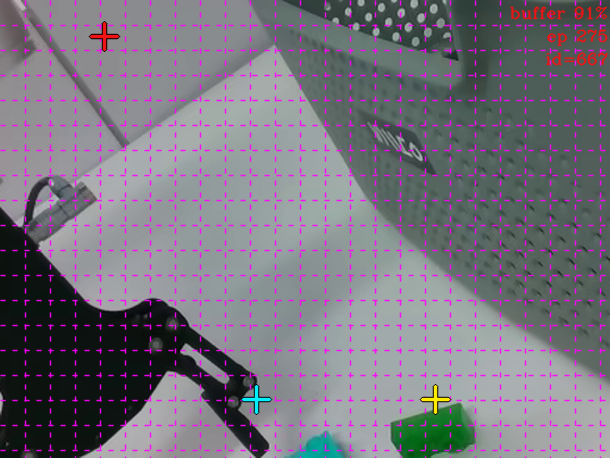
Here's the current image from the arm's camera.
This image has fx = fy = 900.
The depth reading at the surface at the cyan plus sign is 0.460 metres.
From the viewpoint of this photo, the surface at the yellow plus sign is 0.402 metres away.
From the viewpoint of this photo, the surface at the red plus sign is 0.766 metres away.
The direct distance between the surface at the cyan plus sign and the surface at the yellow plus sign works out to 0.101 metres.
